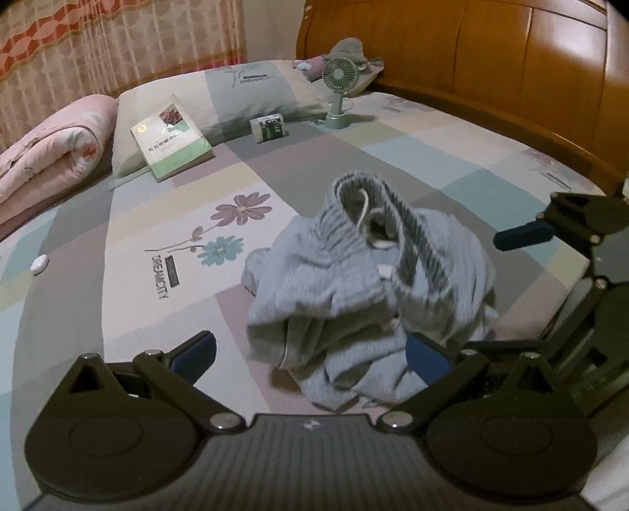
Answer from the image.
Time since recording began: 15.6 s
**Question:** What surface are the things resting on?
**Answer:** They are on a bed covered with a checked sheet in soft colours.

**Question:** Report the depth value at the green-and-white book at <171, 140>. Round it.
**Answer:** It's roughly 0.67m from the lens.

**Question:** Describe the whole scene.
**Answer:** A bed with a checked, flower-printed sheet has a crumpled grey garment in the middle, in front of a black gripper. Near the pillow are a book, a small box-like item and a small green fan, with a folded pink quilt on the left. A wooden headboard and a patterned curtain are behind.

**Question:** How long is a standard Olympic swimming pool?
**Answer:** 50 metres

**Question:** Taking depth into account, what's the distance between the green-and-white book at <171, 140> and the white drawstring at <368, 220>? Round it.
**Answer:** Best guess: 0.65m.

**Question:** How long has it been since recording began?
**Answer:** 15.6 seconds

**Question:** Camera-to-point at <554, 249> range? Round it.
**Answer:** Approximately 0.35m.

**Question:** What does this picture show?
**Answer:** A black gripper with blue-tipped fingers is held over a bed where a crumpled grey garment lies among a few small items.

